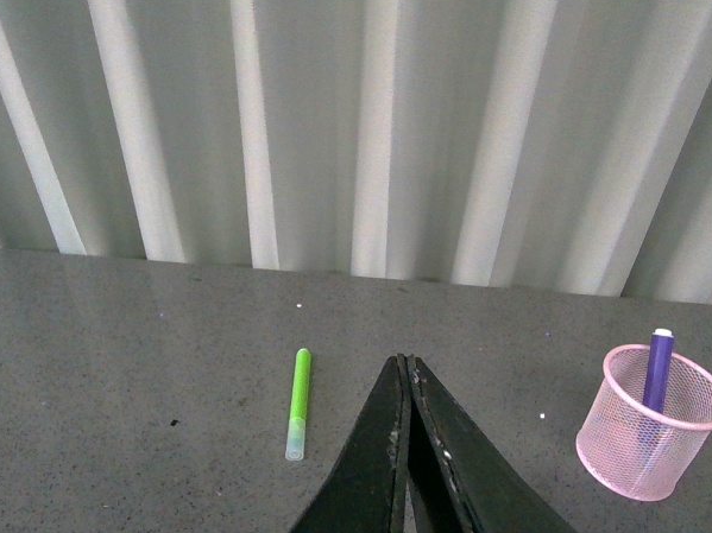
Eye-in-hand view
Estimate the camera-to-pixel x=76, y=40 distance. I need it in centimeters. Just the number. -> 57.7
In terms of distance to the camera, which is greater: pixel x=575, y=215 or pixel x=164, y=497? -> pixel x=575, y=215
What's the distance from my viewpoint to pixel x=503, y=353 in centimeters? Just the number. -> 55.2
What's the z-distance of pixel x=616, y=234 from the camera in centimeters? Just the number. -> 62.2
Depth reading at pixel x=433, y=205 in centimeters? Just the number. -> 64.8
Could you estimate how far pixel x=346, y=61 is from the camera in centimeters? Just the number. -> 56.2
